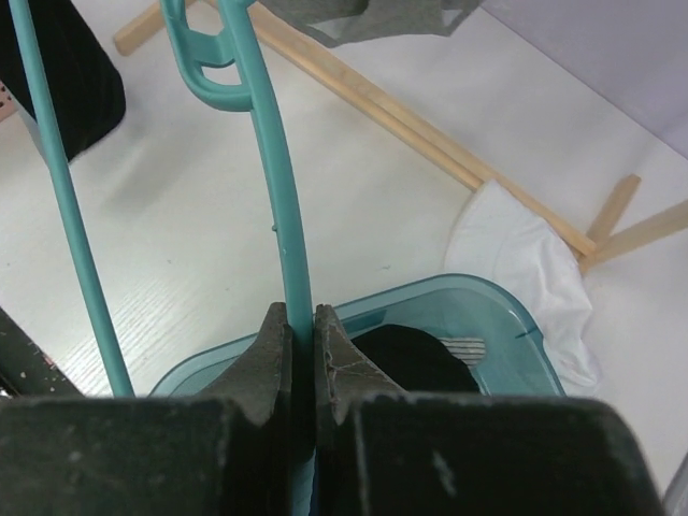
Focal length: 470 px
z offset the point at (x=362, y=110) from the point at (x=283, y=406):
510 millimetres
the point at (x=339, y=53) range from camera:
606 millimetres
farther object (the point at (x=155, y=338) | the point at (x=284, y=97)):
The point at (x=284, y=97)
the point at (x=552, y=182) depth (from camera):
592 millimetres
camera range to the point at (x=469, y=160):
546 millimetres
